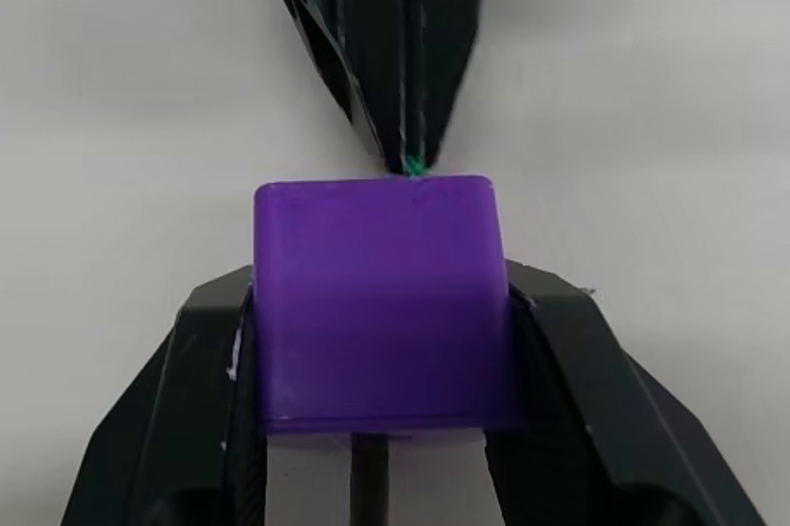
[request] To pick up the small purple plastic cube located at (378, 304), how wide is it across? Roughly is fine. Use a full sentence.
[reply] The width across the small purple plastic cube located at (378, 304) works out to 3cm.
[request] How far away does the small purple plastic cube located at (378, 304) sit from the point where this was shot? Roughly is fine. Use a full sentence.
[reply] The range from the camera to the small purple plastic cube located at (378, 304) is 8cm.
